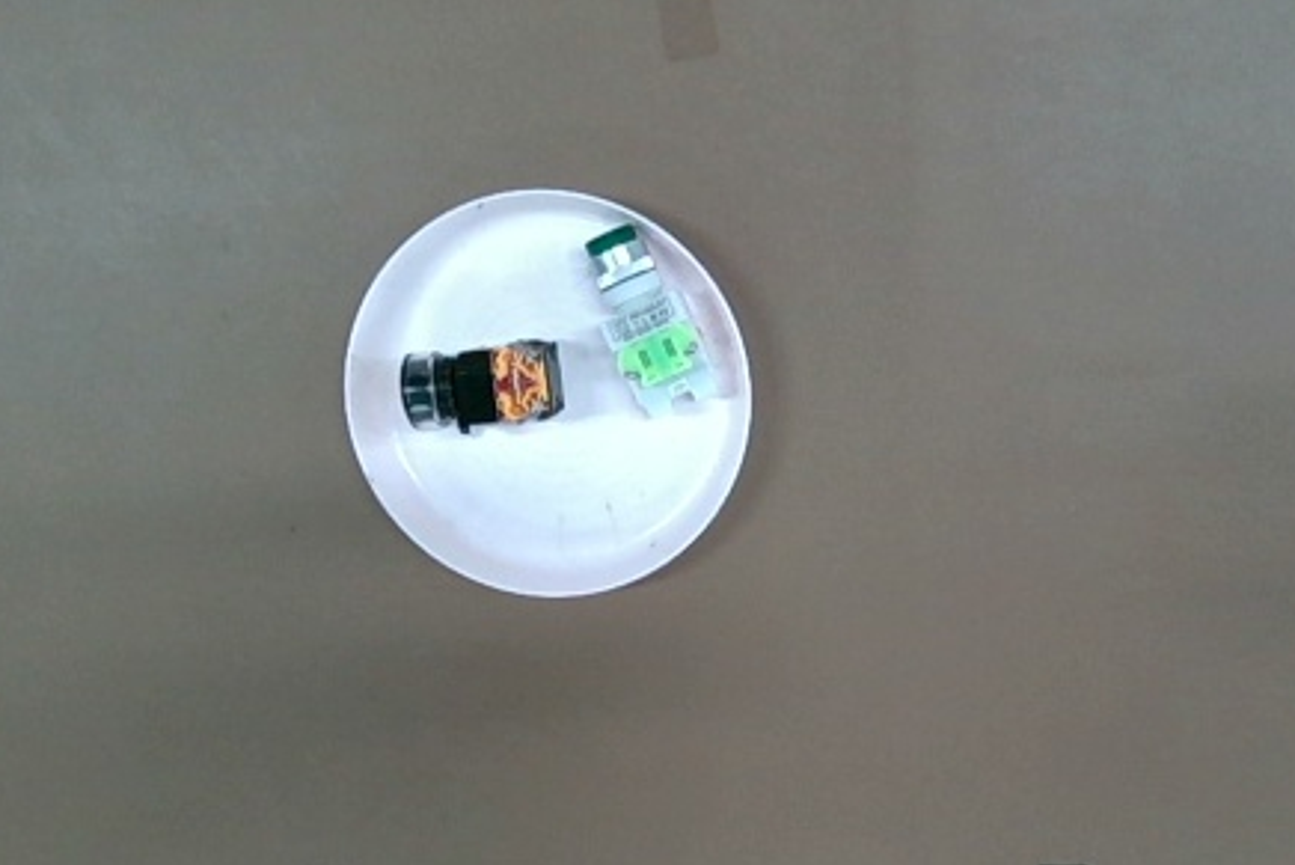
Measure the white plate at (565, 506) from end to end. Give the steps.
Real size ≈ 18.6 cm
Edges: (547, 191), (547, 595)
Size in pixels = 595 − 191 = 404 px
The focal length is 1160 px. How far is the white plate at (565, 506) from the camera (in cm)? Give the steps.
Depth = focal length × real size ÷ size in pixels = 1160 × 18.6 ÷ 404 = 53.4 cm
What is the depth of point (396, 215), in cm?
52.7
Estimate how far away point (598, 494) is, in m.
0.543
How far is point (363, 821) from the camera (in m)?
0.580
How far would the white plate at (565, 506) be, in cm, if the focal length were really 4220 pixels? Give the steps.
Depth = focal length × real size ÷ size in pixels = 4220 × 18.6 ÷ 404 = 194.3 cm
